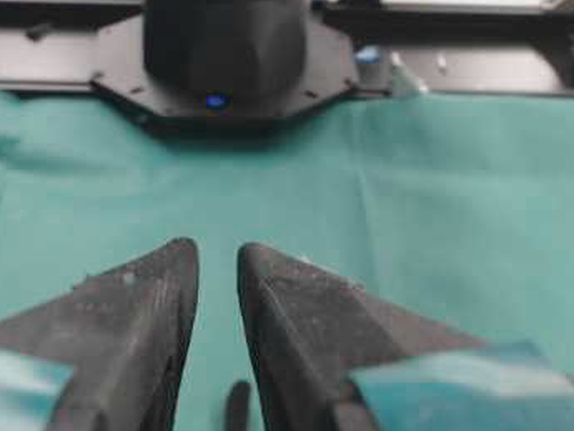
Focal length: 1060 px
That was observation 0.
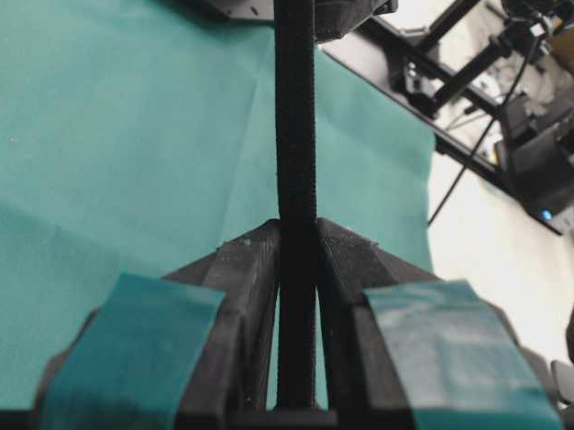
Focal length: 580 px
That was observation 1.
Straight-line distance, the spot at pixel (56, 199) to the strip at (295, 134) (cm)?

25.8 cm

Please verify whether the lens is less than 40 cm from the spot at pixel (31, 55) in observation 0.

no

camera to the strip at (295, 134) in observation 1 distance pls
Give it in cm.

14.4 cm

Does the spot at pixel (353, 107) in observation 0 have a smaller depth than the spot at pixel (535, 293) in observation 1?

yes

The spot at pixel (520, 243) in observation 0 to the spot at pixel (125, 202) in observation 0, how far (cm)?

23.8 cm

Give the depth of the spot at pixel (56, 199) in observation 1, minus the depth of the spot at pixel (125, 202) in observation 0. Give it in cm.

-29.2 cm

